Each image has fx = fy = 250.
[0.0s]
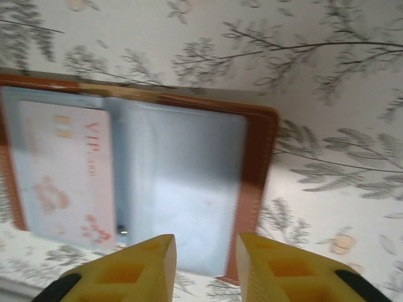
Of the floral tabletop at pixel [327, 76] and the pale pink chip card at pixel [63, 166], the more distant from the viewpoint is the pale pink chip card.
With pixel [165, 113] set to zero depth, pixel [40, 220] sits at 44 mm.
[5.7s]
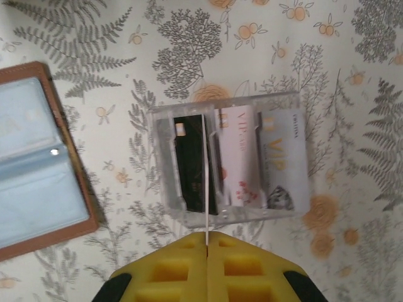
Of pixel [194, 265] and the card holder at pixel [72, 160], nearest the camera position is pixel [194, 265].
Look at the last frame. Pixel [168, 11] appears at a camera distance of 223 mm.
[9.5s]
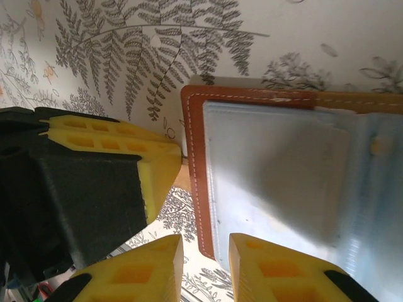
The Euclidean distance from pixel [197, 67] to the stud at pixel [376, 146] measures 76 mm.
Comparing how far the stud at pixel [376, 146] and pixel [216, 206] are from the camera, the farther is pixel [216, 206].
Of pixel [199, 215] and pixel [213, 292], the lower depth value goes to pixel [199, 215].
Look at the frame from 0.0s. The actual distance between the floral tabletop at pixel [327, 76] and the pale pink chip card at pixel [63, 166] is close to 144 mm.
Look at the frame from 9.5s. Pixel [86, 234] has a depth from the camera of 100 mm.
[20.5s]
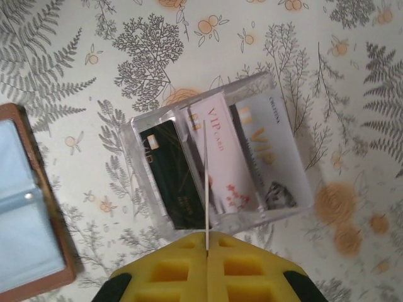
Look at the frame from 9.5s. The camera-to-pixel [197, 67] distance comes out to 110 mm.
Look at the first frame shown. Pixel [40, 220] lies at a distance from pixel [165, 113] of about 120 mm.
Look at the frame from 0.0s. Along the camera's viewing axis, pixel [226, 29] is 109 mm out.
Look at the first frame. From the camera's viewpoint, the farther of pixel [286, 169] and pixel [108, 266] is pixel [286, 169].
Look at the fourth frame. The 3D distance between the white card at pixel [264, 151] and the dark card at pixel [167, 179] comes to 78 mm.
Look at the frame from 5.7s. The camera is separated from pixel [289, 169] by 200 mm.
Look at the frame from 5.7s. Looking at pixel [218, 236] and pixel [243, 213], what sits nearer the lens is pixel [218, 236].
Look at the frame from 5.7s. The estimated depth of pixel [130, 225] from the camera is 244 mm.
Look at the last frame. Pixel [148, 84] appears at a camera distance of 217 mm.
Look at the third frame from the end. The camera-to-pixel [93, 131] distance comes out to 226 mm.
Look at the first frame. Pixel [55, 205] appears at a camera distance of 152 mm.
